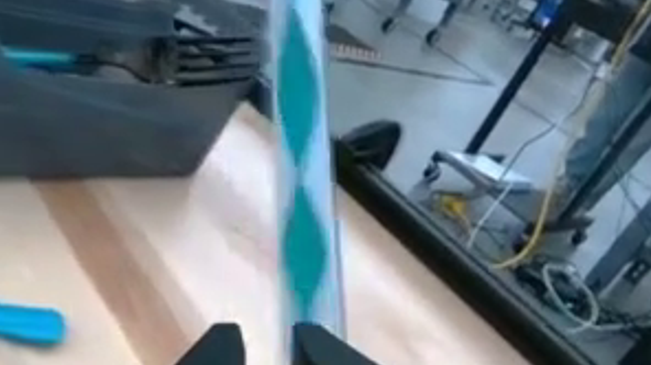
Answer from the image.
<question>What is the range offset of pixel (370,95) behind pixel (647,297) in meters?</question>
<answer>approximately 0.89 m</answer>
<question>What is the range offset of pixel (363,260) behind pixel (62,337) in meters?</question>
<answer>approximately 0.17 m</answer>
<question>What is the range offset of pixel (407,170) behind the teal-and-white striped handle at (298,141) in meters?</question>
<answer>approximately 3.24 m</answer>
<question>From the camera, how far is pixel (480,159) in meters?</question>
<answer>approximately 3.51 m</answer>
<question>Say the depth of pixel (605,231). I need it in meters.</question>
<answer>approximately 3.44 m</answer>
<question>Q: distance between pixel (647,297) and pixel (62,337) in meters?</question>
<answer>approximately 3.16 m</answer>
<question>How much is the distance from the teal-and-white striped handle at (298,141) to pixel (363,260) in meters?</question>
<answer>approximately 0.31 m</answer>
